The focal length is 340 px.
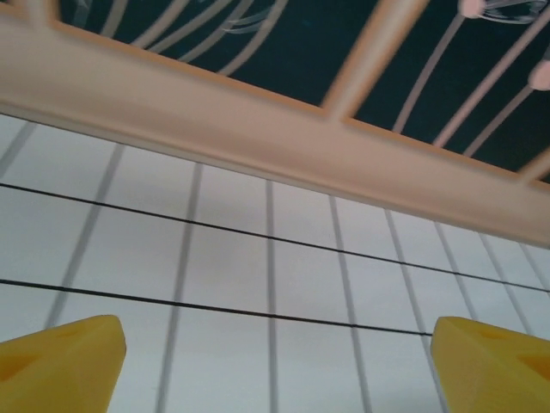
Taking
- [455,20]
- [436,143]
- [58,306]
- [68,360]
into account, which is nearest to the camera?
[68,360]

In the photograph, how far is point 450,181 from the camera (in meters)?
0.546

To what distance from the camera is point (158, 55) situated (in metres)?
0.382

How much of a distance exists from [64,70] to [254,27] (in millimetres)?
228

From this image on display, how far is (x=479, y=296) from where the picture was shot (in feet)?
1.635

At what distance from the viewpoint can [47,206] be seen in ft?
1.134

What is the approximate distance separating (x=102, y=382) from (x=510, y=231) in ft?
2.407

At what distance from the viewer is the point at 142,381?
0.928 feet

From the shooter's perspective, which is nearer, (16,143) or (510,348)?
(510,348)

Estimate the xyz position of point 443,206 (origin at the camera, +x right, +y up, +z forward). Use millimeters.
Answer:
(295, 3, 585)

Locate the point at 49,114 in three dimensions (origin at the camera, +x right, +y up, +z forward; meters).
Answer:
(-0.280, 0.118, 0.421)

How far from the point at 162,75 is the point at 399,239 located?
395 mm

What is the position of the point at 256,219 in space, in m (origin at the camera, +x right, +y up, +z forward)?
(-0.021, -0.014, 0.434)

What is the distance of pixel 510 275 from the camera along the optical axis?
55.4cm

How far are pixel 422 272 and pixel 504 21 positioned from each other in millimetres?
318

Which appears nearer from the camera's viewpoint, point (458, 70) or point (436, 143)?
point (458, 70)

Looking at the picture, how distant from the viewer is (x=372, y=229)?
1.648 ft

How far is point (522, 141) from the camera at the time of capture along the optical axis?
1.595 feet

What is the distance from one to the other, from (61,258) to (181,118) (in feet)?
0.734

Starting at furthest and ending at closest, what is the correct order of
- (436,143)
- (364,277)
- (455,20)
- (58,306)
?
(436,143)
(364,277)
(455,20)
(58,306)

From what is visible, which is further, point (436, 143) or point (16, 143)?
point (436, 143)

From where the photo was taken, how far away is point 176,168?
0.438m

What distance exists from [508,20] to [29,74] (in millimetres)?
539
